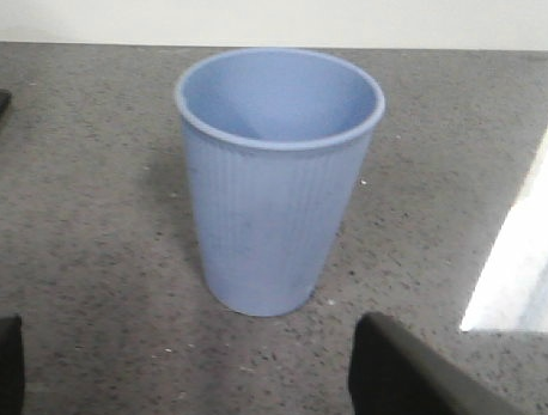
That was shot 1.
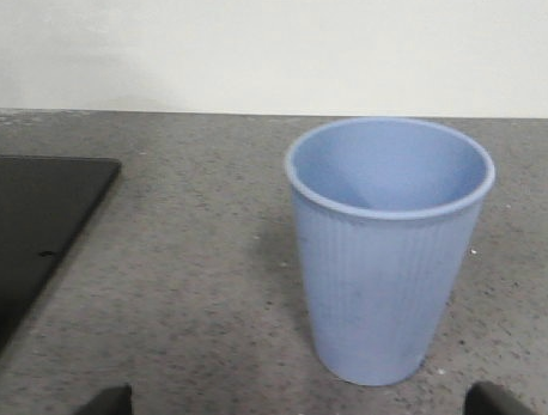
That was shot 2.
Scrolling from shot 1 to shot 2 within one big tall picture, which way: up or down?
Up.

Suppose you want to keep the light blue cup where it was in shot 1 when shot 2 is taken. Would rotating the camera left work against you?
Yes.

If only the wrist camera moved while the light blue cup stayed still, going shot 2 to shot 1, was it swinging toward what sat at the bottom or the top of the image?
The bottom.

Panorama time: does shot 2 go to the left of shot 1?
Yes.

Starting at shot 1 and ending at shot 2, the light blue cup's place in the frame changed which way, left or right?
Right.

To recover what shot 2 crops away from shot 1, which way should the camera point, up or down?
Down.

